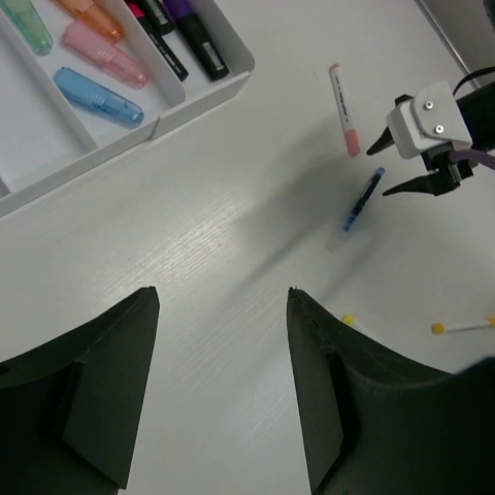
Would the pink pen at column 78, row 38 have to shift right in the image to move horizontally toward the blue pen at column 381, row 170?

yes

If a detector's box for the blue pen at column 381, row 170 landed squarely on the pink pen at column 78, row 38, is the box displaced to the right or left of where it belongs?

left

